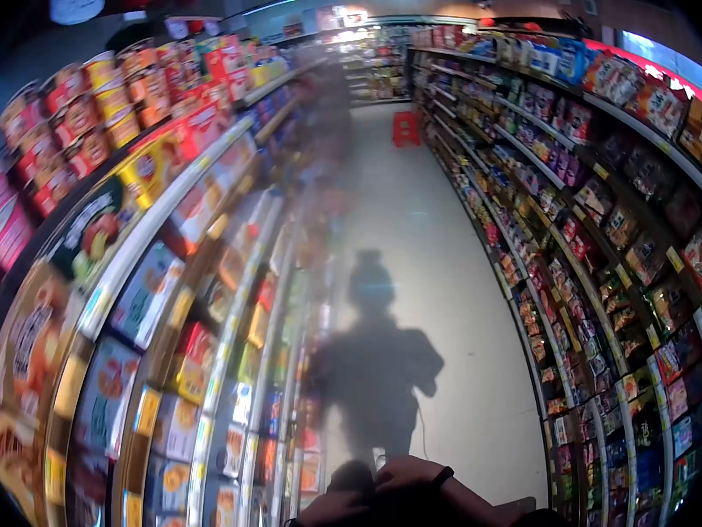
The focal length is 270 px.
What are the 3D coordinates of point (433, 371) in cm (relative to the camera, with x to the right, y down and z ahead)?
(70.1, 91.9, 209.1)

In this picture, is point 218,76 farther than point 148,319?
Yes

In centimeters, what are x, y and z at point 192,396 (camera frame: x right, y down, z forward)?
(-35.5, 29.7, 47.3)

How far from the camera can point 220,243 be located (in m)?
0.695

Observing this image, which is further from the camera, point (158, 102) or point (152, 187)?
point (158, 102)

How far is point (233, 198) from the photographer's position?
76.0cm

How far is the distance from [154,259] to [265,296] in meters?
0.535

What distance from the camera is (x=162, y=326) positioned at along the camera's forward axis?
43.6 cm

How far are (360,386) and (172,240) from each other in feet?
4.811

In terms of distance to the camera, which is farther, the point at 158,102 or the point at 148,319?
the point at 158,102

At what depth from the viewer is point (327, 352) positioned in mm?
1473

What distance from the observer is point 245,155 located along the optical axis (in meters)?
0.830

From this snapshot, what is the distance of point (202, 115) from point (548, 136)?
1557mm

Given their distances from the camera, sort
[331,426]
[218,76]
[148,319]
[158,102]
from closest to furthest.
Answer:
[148,319] < [158,102] < [218,76] < [331,426]

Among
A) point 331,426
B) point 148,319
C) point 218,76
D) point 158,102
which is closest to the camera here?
point 148,319

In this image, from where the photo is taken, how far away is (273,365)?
0.952 m

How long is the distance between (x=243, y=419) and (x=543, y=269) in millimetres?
1604

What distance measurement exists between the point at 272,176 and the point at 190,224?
1.881 ft

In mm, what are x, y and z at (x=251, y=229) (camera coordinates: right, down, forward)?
(-340, -115, 870)

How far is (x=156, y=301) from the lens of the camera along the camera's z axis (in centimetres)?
43.8

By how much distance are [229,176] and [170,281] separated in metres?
0.384

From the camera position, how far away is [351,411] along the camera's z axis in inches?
58.78

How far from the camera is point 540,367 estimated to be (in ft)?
3.967
